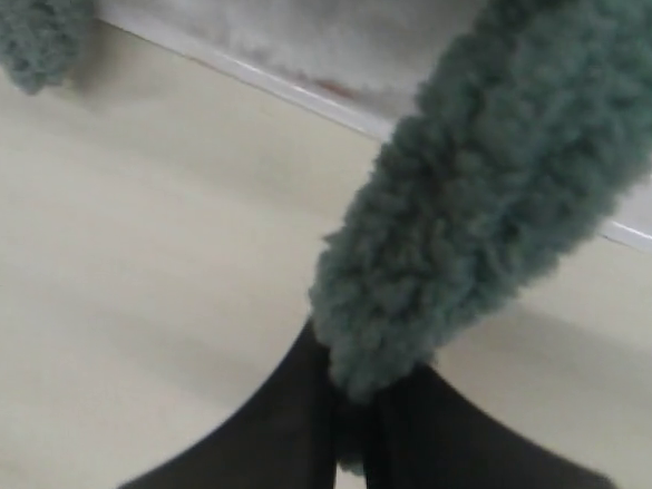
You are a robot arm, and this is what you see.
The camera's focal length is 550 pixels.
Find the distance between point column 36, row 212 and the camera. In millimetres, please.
207 millimetres
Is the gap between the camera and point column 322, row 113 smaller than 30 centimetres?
yep
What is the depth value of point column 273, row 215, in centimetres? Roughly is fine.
19 centimetres
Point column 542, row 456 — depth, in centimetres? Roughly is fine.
6 centimetres
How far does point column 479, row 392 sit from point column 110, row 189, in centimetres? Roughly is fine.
15 centimetres
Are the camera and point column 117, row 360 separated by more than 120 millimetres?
yep
